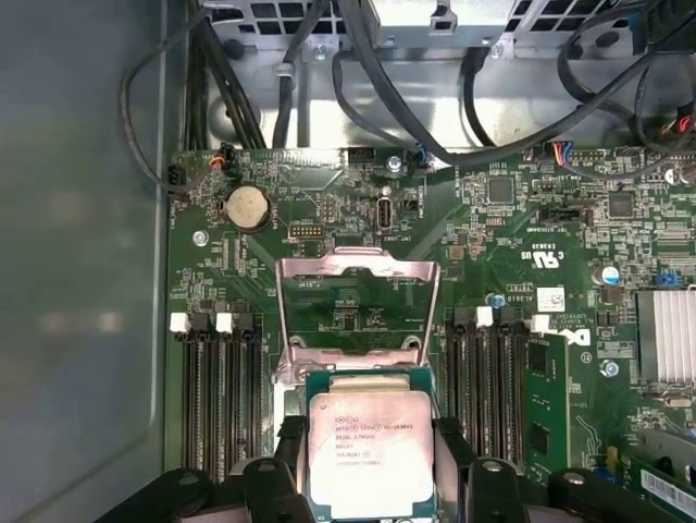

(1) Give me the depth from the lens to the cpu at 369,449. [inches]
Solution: 5.8 inches
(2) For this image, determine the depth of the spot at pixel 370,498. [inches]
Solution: 5.9 inches
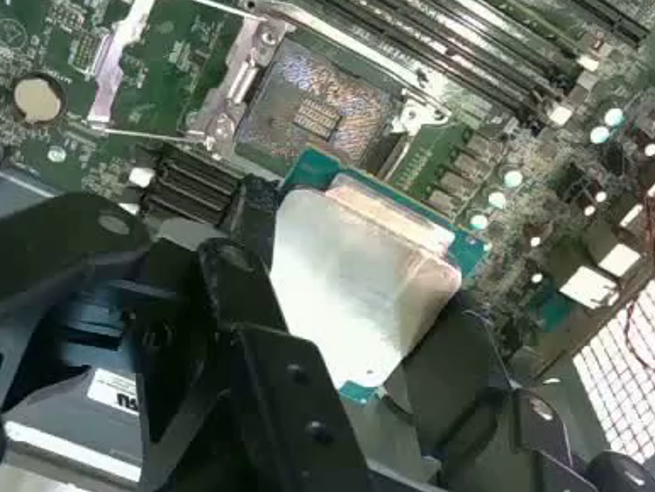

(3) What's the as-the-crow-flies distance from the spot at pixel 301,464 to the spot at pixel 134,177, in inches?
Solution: 10.0 inches
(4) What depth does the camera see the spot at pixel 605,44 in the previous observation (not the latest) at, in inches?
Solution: 9.0 inches
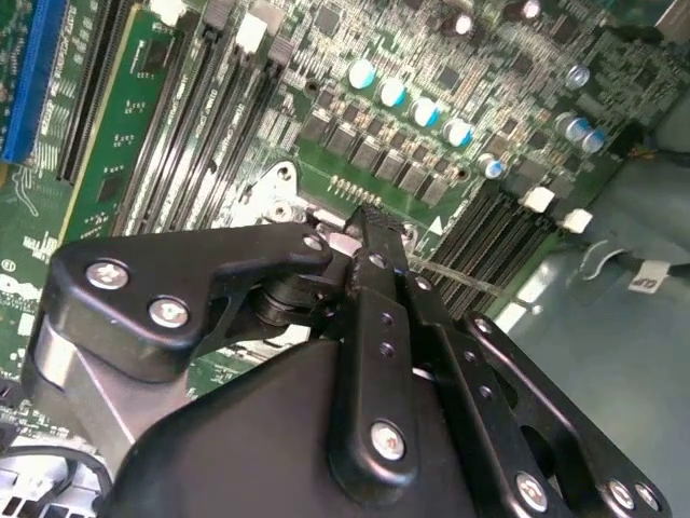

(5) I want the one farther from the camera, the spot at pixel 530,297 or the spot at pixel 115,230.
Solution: the spot at pixel 530,297
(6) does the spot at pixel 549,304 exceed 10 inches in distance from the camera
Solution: no
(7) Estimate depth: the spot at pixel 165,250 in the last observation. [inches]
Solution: 3.2 inches
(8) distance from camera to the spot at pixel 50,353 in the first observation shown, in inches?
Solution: 5.2 inches
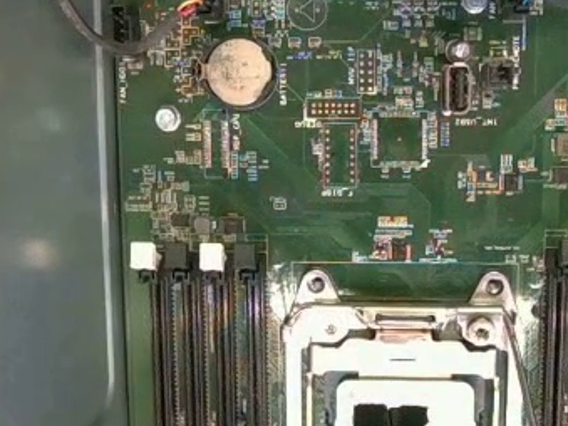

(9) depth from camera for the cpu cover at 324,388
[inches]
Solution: 8.4 inches
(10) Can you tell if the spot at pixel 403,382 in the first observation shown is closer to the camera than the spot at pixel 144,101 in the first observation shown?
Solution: yes
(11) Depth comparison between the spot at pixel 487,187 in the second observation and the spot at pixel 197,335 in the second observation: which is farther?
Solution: the spot at pixel 487,187 in the second observation
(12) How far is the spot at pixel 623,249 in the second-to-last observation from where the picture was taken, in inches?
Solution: 6.2 inches
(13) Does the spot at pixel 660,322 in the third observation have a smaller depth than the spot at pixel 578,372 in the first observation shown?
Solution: yes
